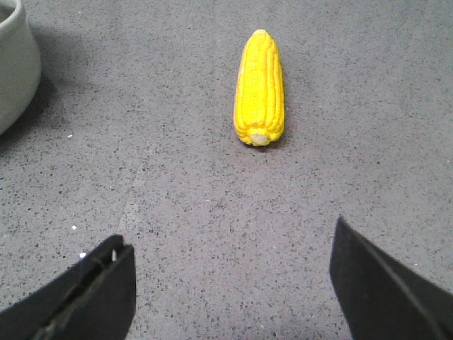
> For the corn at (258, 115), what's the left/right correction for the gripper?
0.028 m to the right.
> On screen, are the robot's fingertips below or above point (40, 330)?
The robot's fingertips appear above point (40, 330) in the image.
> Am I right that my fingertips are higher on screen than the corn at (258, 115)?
No.
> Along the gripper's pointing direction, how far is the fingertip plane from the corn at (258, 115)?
Around 0.230 m to go.
